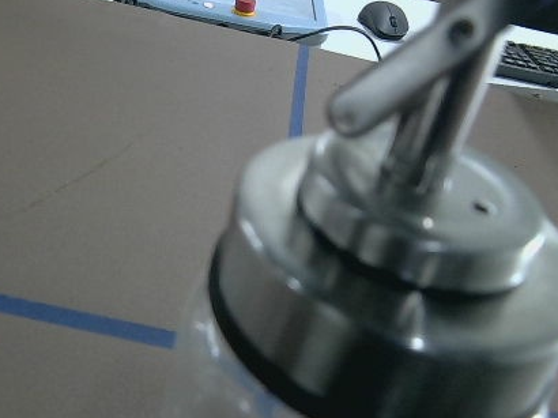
How far from the camera would you say pixel x=49, y=294 is in cm? It's 28.4 cm away.
depth of pixel x=389, y=326
Report lengths in cm. Approximately 7.8 cm.
Would pixel x=259, y=132 be more than 34 cm from the camera in this shot? yep
which one is more distant pixel x=89, y=388 or pixel x=415, y=411 Pixel x=89, y=388 is deeper.
